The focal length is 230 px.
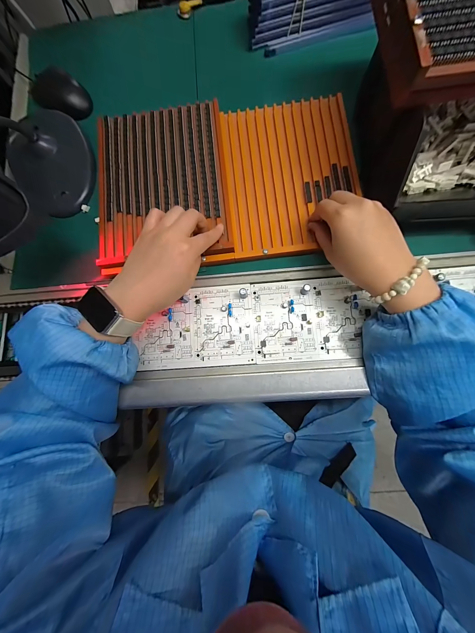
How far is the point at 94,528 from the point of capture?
22.4 centimetres

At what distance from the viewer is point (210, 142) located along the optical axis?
332 mm

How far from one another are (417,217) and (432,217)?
0.020 metres

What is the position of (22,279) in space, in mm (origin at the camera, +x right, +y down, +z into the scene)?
(-322, -55, 343)

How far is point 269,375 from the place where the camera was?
29.6cm

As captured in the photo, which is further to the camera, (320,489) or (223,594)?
(320,489)

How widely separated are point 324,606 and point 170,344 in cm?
28.0

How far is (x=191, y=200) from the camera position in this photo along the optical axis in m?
0.314

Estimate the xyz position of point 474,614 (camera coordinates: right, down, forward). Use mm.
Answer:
(160, 202, 155)

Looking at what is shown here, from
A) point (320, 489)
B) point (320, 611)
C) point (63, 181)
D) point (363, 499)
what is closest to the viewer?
point (320, 611)

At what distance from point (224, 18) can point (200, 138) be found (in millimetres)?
238

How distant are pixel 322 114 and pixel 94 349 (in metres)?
0.440

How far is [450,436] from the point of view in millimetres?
241

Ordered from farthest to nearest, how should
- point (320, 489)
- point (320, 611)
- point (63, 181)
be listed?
point (63, 181) → point (320, 489) → point (320, 611)

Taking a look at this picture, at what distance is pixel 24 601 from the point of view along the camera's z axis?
0.162 metres

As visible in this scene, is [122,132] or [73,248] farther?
[73,248]

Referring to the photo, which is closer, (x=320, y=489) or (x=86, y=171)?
(x=320, y=489)

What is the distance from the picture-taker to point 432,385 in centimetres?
23.2

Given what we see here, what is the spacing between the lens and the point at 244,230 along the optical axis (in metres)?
0.319

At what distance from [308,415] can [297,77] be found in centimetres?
64.8

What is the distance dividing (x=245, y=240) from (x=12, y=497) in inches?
14.26

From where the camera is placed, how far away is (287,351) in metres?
0.312

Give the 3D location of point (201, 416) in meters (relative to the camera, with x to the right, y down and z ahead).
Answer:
(-0.076, 0.211, 0.481)
